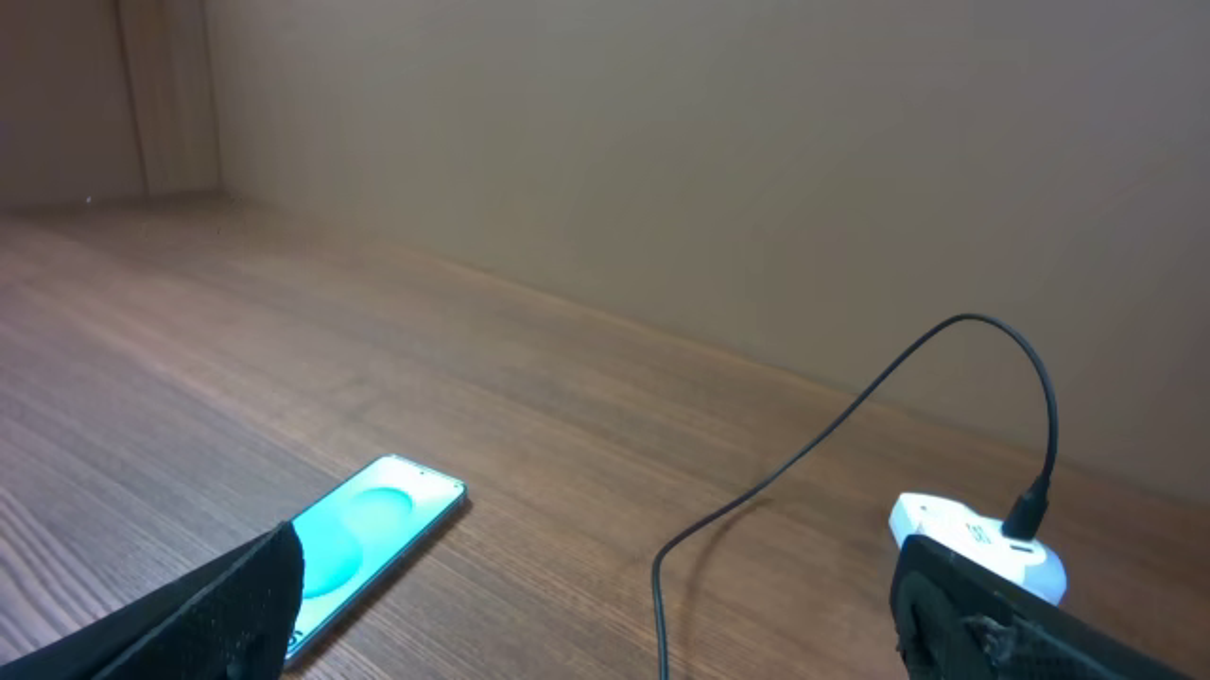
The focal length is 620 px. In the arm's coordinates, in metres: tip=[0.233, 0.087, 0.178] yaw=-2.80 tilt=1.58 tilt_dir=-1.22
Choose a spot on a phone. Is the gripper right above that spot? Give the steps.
Phone: pixel (367, 522)
Going straight down, the gripper lands: below the picture
Error right in the picture ≈ -0.109 m
Error up in the picture ≈ 0.199 m
Picture right, in the arm's axes = (cos(yaw), sin(yaw)) = (cos(-2.80), sin(-2.80)) = (-0.942, -0.335)
Picture up, in the arm's axes = (-sin(yaw), cos(yaw)) = (0.335, -0.942)
Move = error right · picture right + error up · picture up = -0.109 · (-0.942, -0.335) + 0.199 · (0.335, -0.942) = (0.169, -0.151) m
Target = tip + move = (0.233, 0.087) + (0.169, -0.151) = (0.402, -0.064) m
Length of the move = √(0.169² + (-0.151)²) = 0.227 m
Lined up (within 0.02 m)? 0.227 ≥ 0.02, so no
